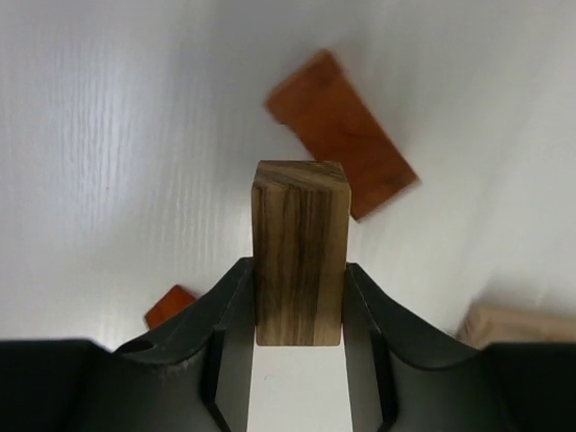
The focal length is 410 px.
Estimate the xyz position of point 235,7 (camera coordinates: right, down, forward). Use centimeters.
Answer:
(-2.0, -8.0, 15.6)

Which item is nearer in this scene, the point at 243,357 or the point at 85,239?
the point at 243,357

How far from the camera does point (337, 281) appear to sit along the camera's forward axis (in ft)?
0.43

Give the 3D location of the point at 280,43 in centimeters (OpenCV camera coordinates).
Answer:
(-0.3, -6.9, 16.1)

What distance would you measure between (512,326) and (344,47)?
0.15 metres

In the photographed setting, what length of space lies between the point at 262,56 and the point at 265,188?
0.234 feet

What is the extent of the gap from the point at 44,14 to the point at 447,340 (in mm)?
180

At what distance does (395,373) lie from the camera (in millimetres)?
61

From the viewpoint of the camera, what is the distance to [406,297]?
211 millimetres

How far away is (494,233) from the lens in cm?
19.4

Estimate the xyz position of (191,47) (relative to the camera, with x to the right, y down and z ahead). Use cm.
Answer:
(-3.8, -6.7, 16.3)

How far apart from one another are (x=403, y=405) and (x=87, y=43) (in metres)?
0.17

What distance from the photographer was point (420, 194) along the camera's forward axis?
18.7 centimetres

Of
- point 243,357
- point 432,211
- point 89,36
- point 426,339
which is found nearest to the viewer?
point 426,339

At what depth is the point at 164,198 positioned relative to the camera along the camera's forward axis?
0.623 feet

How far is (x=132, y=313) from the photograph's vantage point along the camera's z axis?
0.22 meters

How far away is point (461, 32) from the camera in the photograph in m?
0.16

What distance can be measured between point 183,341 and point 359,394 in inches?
1.81

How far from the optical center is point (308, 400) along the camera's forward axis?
0.794ft

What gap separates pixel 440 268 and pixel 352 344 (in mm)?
113

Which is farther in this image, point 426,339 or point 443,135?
point 443,135

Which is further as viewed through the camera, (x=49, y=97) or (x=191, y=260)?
(x=191, y=260)

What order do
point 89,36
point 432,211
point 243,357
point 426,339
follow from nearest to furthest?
point 426,339 → point 243,357 → point 89,36 → point 432,211
